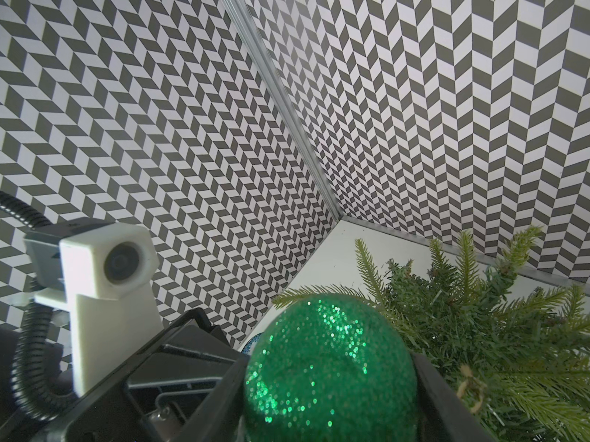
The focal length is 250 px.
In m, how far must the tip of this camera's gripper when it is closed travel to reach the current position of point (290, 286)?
0.673

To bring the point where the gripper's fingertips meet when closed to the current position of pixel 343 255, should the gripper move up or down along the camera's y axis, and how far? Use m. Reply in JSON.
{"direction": "down", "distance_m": 0.045}

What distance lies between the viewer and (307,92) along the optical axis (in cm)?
58.1

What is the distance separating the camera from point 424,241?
628mm

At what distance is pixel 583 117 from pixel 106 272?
0.478 m

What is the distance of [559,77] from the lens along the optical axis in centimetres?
26.6

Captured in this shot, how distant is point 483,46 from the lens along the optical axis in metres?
0.299

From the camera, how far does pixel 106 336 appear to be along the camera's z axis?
0.449ft

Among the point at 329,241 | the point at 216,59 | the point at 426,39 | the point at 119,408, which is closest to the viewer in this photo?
the point at 119,408

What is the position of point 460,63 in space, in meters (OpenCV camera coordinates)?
(0.226, -0.200, 0.328)

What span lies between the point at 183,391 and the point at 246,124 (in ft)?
1.943

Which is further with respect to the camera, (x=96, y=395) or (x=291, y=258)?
(x=291, y=258)

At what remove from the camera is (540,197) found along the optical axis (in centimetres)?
36.1

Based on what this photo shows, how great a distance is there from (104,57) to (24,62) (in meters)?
0.102

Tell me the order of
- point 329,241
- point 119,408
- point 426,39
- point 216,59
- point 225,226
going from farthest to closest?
point 329,241 > point 225,226 > point 216,59 > point 426,39 > point 119,408

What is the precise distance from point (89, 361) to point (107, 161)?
18.49 inches

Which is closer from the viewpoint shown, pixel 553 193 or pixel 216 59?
pixel 553 193

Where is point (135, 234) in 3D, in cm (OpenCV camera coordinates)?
(-8.8, 0.7, 14.3)

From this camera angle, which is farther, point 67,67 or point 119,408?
point 67,67

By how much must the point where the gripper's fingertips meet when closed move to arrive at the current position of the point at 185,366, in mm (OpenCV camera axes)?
(-65, 19, 40)

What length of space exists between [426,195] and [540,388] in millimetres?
420

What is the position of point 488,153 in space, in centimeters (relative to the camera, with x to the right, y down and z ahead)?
(30.7, -10.1, 37.5)

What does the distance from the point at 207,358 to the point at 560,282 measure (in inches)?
24.90

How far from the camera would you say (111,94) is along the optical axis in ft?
1.560

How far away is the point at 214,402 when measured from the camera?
64mm

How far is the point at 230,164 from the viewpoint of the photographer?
0.628 m

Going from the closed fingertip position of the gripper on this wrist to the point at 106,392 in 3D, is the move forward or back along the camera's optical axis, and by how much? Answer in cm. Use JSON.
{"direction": "forward", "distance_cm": 2.4}
